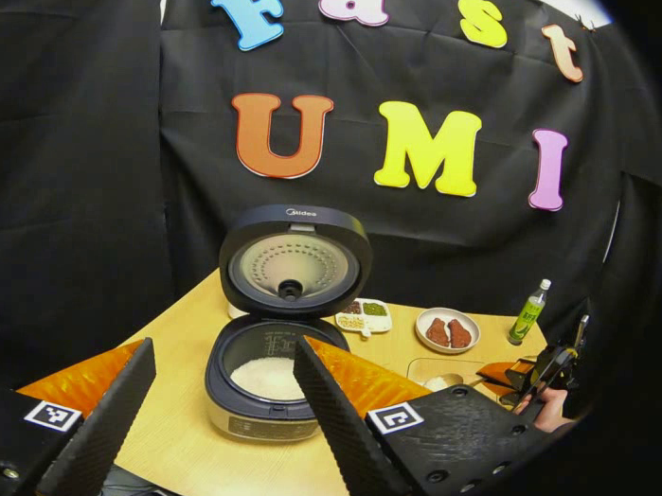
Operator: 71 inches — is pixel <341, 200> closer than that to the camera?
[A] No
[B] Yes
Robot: B
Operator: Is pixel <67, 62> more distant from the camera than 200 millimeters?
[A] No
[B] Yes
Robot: B
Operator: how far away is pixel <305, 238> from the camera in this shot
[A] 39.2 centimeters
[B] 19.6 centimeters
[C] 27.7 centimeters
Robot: A
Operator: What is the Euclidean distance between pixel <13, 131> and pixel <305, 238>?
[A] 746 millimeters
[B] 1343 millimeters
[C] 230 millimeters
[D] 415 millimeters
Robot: A
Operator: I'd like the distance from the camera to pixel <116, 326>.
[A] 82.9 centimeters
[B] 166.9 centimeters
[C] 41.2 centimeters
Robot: A
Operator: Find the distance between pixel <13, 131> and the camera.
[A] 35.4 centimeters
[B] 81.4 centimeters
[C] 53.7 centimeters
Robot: A
